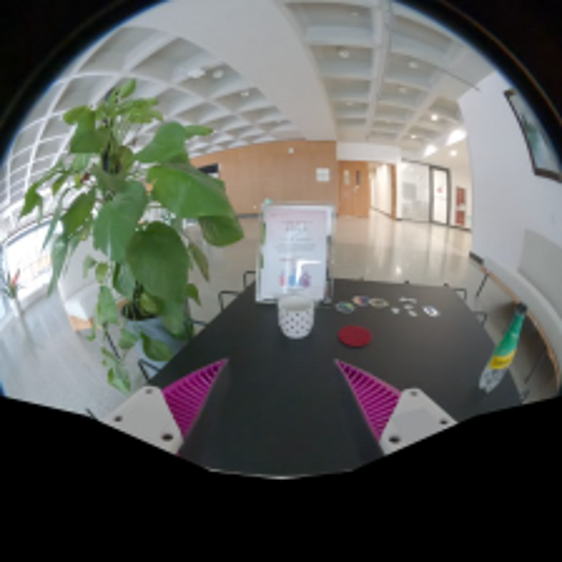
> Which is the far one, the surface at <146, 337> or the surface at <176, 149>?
surface at <146, 337>
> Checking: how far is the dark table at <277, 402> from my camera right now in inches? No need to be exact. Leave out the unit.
14
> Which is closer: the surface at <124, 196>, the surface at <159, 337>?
surface at <124, 196>
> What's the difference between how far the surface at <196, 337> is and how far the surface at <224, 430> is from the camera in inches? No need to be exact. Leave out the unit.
10
